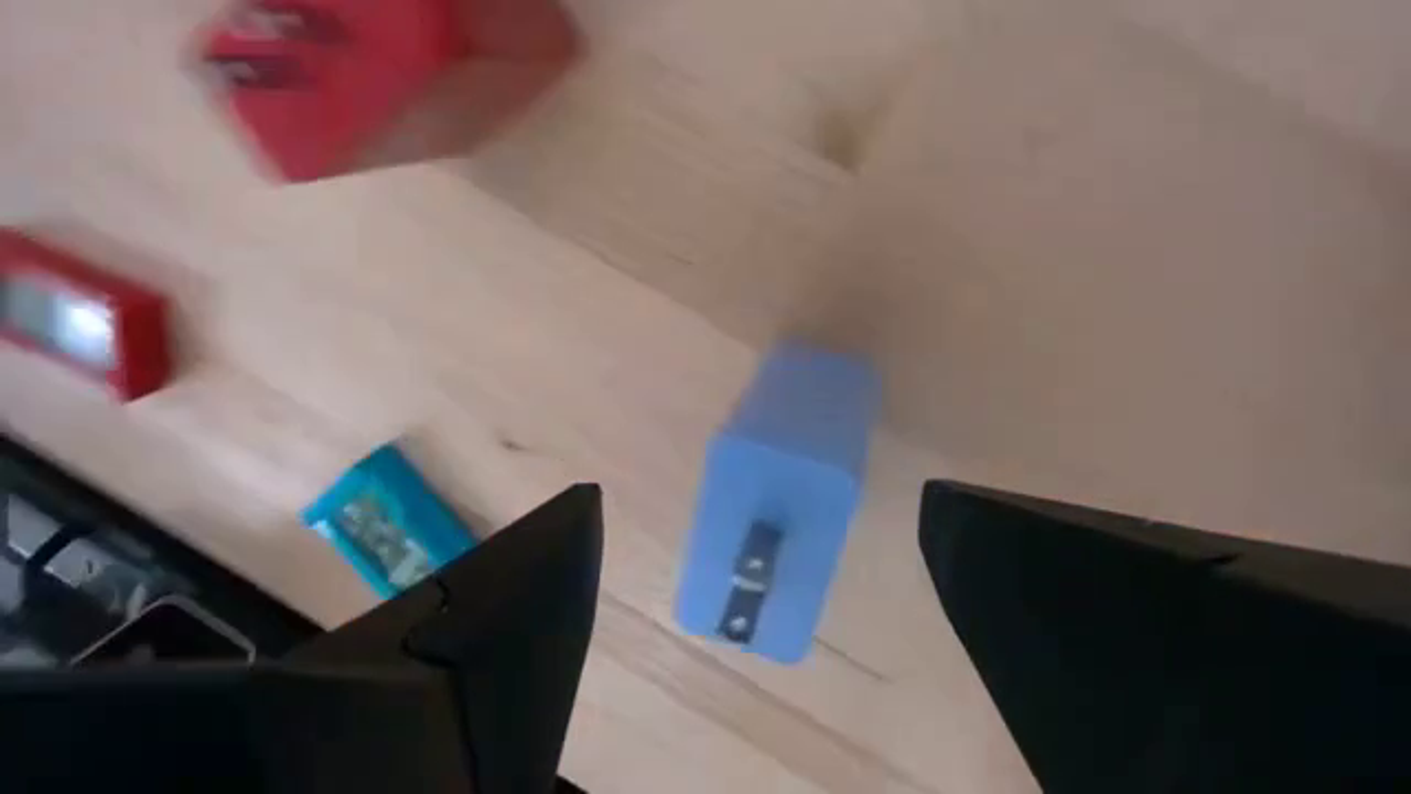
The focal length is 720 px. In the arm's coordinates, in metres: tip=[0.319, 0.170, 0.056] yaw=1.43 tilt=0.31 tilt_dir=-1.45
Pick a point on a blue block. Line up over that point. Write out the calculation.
Blue block: at (770, 530)
Going straight down, the gripper lands at: (792, 469)
Error right in the picture ≈ -0.002 m
Error up in the picture ≈ -0.011 m
Picture right, in the arm's axes = (cos(yaw), sin(yaw)) = (cos(1.43), sin(1.43)) = (0.140, 0.990)
Picture up, in the arm's axes = (-sin(yaw), cos(yaw)) = (-0.990, 0.140)
Move = error right × picture right + error up × picture up = -0.002 × (0.140, 0.990) + (-0.011) × (-0.990, 0.140) = (0.011, -0.004) m
Target = tip + move = (0.319, 0.170) + (0.011, -0.004) = (0.330, 0.166) m
Distance to move = √(0.011² + (-0.004)²) = 0.012 m
Already lined up (within 0.02 m)? 0.012 < 0.02, so yes
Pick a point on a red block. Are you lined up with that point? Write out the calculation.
Red block: at (362, 80)
Going straight down, the gripper lands at: (792, 469)
Error right in the picture ≈ -0.074 m
Error up in the picture ≈ 0.061 m
Picture right, in the arm's axes = (cos(yaw), sin(yaw)) = (cos(1.43), sin(1.43)) = (0.140, 0.990)
Picture up, in the arm's axes = (-sin(yaw), cos(yaw)) = (-0.990, 0.140)
Move = error right × picture right + error up × picture up = -0.074 × (0.140, 0.990) + 0.061 × (-0.990, 0.140) = (-0.071, -0.065) m
Target = tip + move = (0.319, 0.170) + (-0.071, -0.065) = (0.248, 0.105) m
Distance to move = √((-0.071)² + (-0.065)²) = 0.096 m
Lined up (within 0.02 m)? 0.096 ≥ 0.02, so no
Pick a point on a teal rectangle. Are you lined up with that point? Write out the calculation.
Teal rectangle: at (389, 519)
Going straight down, the gripper lands at: (792, 469)
Error right in the picture ≈ -0.128 m
Error up in the picture ≈ -0.062 m
Picture right, in the arm's axes = (cos(yaw), sin(yaw)) = (cos(1.43), sin(1.43)) = (0.140, 0.990)
Picture up, in the arm's axes = (-sin(yaw), cos(yaw)) = (-0.990, 0.140)
Move = error right × picture right + error up × picture up = -0.128 × (0.140, 0.990) + (-0.062) × (-0.990, 0.140) = (0.043, -0.135) m
Target = tip + move = (0.319, 0.170) + (0.043, -0.135) = (0.362, 0.035) m
Distance to move = √(0.043² + (-0.135)²) = 0.142 m
Lined up (within 0.02 m)? 0.142 ≥ 0.02, so no
